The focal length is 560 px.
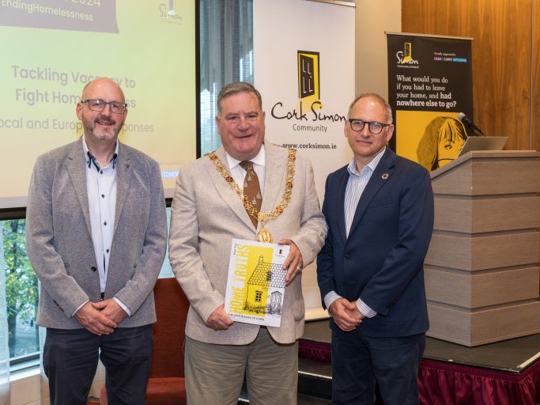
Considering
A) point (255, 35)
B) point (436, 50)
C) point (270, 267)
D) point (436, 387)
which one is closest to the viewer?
point (270, 267)

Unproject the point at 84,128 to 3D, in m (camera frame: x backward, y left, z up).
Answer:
(-2.27, 0.75, 0.30)

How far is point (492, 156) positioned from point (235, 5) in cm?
236

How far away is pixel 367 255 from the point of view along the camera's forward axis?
2.34 meters

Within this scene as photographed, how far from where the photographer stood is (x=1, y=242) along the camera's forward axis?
333 cm

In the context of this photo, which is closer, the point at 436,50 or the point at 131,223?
the point at 131,223

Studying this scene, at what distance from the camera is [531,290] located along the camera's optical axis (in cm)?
369

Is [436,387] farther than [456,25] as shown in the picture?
No

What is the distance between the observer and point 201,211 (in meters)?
2.19

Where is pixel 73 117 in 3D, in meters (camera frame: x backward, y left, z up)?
(-3.29, 1.16, 0.50)

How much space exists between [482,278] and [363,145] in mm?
1583

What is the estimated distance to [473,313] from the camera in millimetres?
3459

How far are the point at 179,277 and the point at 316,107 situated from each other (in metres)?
2.63

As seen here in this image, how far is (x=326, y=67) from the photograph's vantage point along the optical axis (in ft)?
14.7

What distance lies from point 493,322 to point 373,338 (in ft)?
5.13

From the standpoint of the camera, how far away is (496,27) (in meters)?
5.70

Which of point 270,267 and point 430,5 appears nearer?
point 270,267

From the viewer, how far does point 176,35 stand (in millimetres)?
3757

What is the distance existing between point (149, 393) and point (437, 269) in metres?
1.95

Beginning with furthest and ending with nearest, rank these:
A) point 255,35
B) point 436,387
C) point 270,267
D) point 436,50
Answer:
1. point 436,50
2. point 255,35
3. point 436,387
4. point 270,267

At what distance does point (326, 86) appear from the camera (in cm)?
448

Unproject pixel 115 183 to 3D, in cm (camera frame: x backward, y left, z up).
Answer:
(-231, 64, 8)

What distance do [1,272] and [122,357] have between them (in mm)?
1479
